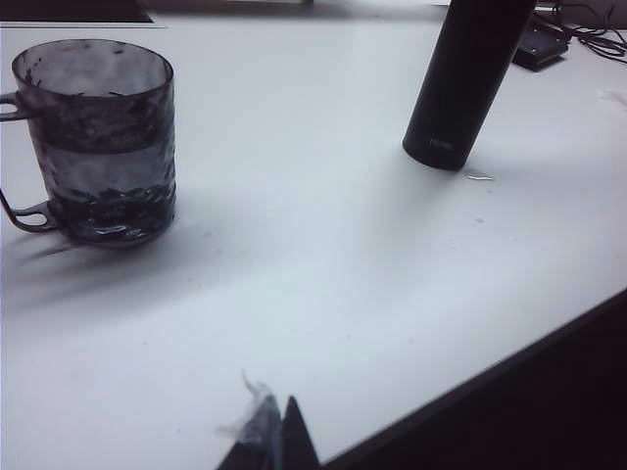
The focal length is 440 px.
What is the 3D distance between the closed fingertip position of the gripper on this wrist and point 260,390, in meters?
0.131

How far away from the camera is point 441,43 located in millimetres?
369

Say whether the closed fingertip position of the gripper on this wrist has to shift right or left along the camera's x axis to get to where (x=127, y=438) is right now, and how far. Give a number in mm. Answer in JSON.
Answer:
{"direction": "left", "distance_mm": 73}

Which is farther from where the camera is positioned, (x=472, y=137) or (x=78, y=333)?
(x=472, y=137)

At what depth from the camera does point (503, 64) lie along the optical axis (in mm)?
363

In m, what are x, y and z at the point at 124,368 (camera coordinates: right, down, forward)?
(-0.094, 0.063, 0.213)

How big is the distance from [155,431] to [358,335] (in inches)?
4.51

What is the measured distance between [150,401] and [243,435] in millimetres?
46

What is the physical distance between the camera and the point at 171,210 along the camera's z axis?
293 mm

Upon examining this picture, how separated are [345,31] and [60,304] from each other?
1.992 ft

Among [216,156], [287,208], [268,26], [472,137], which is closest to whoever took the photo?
[287,208]

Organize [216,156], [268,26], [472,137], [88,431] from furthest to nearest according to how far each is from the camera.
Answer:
1. [268,26]
2. [472,137]
3. [216,156]
4. [88,431]

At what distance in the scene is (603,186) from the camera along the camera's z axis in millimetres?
458

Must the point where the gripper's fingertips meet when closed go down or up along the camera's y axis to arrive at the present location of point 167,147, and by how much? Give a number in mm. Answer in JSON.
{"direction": "up", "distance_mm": 89}

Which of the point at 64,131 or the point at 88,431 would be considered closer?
the point at 88,431

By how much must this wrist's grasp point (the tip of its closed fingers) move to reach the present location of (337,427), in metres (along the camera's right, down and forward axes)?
(0.017, 0.053, 0.117)

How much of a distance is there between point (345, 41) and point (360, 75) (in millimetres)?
126

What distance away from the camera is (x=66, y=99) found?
204mm

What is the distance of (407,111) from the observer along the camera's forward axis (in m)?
0.510

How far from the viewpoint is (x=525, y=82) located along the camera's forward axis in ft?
2.201

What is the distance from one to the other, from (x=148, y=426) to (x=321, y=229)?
0.170 meters

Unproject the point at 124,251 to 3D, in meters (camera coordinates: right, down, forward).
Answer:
(-0.119, 0.009, 0.269)

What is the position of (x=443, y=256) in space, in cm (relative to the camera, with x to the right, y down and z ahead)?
(8.8, 1.4, 32.4)

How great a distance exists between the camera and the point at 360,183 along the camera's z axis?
37.6 centimetres

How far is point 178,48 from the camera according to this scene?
1.706ft

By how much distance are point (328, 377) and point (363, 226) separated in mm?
132

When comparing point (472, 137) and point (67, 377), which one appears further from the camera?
point (472, 137)
